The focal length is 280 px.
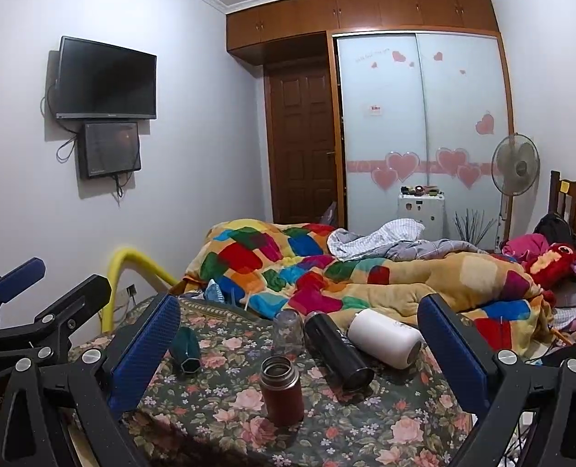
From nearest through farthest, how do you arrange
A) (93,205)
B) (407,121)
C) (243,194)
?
(93,205) < (407,121) < (243,194)

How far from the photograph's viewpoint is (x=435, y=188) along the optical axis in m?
1.956

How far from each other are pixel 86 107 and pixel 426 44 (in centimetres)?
250.4

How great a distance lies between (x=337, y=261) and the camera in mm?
1157

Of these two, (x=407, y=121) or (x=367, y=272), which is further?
(x=407, y=121)

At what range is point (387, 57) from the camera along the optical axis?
194.7cm

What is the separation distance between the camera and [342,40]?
203.6 cm

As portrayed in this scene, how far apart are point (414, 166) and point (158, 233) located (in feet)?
6.696

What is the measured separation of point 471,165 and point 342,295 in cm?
183.9

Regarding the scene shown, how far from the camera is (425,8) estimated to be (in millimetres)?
1639

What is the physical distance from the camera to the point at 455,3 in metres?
1.518

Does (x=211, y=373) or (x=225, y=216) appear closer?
(x=211, y=373)

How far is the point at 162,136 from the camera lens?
69.11 inches

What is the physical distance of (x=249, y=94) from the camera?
2.883 m

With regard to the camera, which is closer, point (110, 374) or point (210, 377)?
point (110, 374)

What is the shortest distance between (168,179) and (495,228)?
253.9 centimetres

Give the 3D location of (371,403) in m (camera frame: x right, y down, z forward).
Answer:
(0.141, 0.295, 0.410)

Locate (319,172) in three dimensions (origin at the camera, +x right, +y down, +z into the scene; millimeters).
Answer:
(348, -677, 3073)

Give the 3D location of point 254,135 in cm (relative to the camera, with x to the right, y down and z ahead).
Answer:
(-38.9, -110.6, 306.5)

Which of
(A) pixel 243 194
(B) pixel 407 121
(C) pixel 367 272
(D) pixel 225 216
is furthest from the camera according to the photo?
(A) pixel 243 194

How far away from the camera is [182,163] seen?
1.981 metres

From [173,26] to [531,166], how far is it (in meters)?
2.806

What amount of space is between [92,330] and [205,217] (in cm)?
132.0
